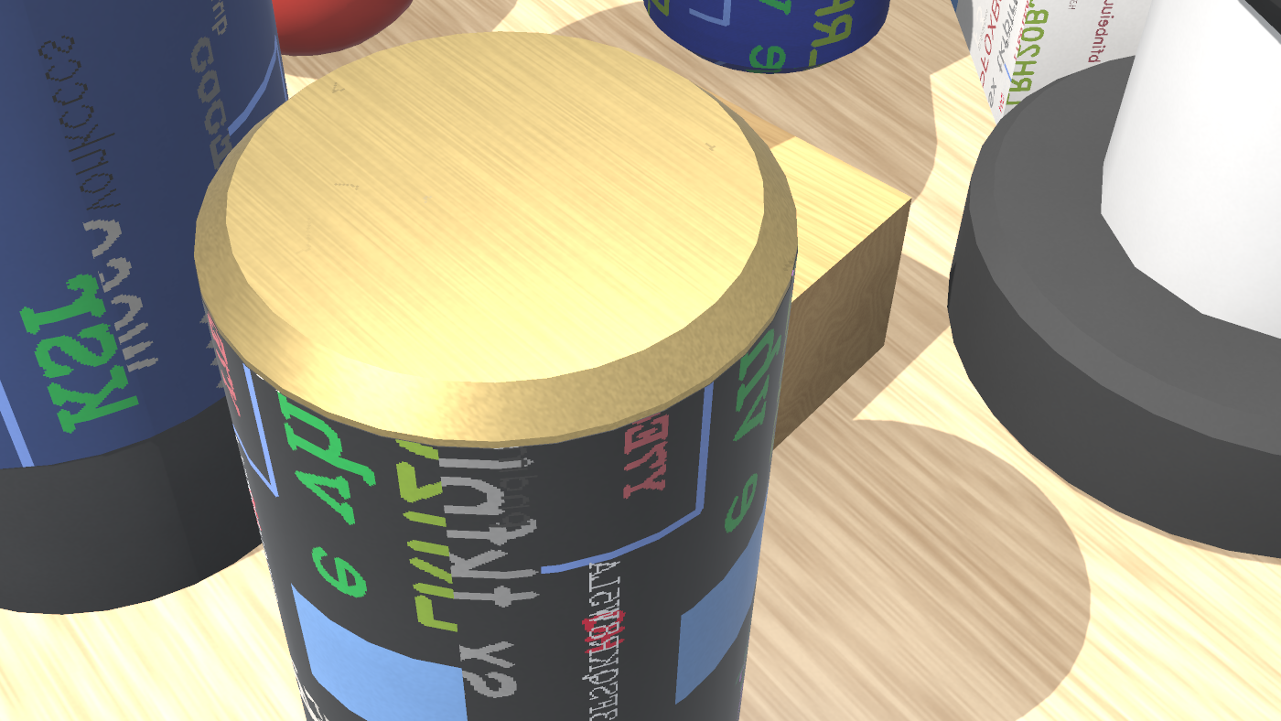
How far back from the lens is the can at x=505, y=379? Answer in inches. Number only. 6.0
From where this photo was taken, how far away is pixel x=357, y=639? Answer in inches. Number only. 7.3
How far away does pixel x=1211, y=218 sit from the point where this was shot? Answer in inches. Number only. 10.8
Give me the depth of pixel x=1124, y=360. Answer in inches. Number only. 11.0
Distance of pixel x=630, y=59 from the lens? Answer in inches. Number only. 7.5
